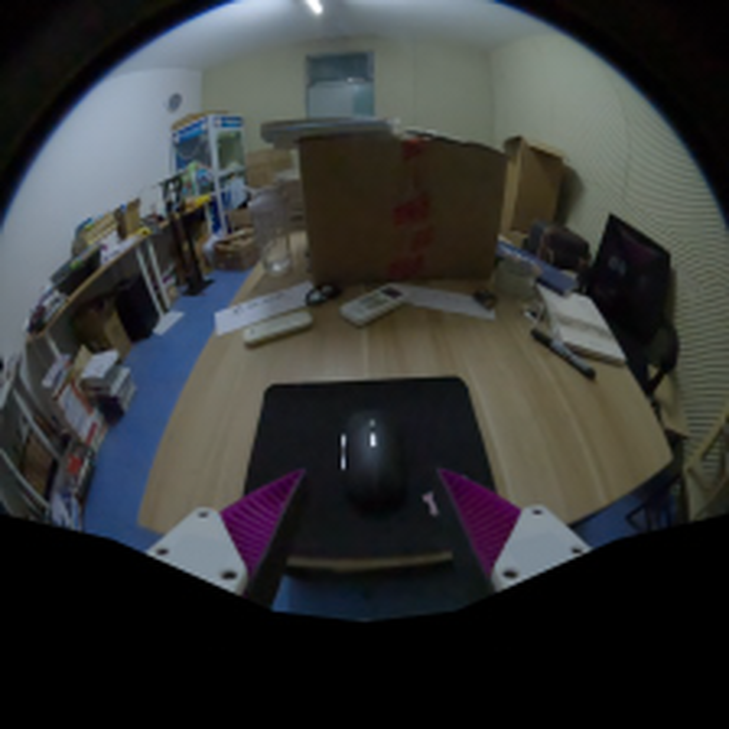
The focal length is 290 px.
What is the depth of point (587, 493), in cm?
22.5
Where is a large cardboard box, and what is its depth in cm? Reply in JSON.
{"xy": [379, 209], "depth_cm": 46.4}
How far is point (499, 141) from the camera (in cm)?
237.6
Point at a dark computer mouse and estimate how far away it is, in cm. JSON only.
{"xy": [372, 460], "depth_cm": 24.3}
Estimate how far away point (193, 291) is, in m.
2.188
